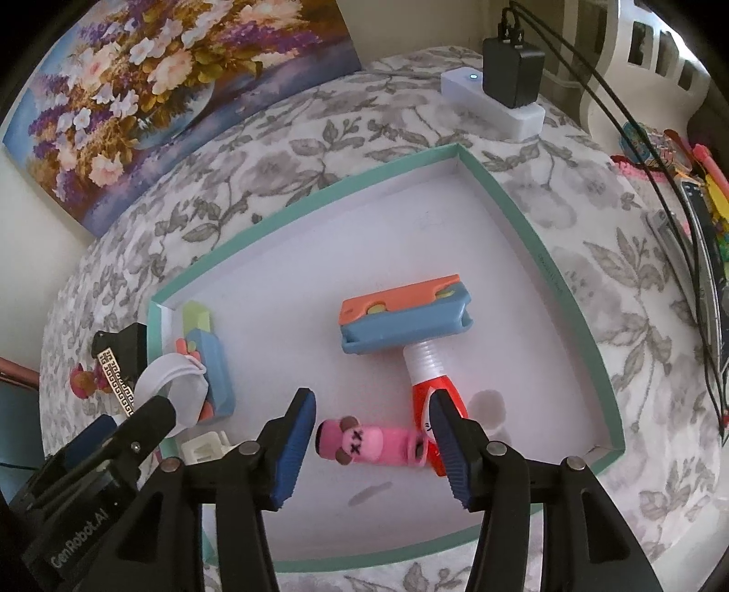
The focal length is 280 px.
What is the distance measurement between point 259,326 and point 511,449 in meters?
0.173

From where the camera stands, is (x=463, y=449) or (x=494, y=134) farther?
(x=494, y=134)

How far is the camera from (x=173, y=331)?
209 millimetres

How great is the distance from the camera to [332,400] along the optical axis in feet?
0.540

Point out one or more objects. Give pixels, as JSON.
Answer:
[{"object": "pink watch", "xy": [369, 444]}, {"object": "red tube", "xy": [449, 388]}]

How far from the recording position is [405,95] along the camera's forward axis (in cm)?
23.7

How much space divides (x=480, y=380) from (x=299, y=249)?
15.2 centimetres

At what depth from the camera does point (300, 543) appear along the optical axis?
14.2 cm

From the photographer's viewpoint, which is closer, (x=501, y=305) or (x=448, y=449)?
(x=448, y=449)

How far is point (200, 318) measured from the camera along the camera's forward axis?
191 mm

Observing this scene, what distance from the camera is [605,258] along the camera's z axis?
0.149m

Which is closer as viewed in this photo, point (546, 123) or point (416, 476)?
point (416, 476)

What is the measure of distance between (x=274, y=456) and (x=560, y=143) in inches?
12.58

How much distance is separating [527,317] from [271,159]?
0.277 m

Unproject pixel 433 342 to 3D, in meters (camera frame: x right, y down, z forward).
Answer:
(0.034, 0.011, 0.147)

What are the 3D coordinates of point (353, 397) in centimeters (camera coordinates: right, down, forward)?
(-0.9, 4.6, 16.2)

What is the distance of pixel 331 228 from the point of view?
0.197 meters

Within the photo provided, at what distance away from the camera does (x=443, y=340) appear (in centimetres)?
15.9
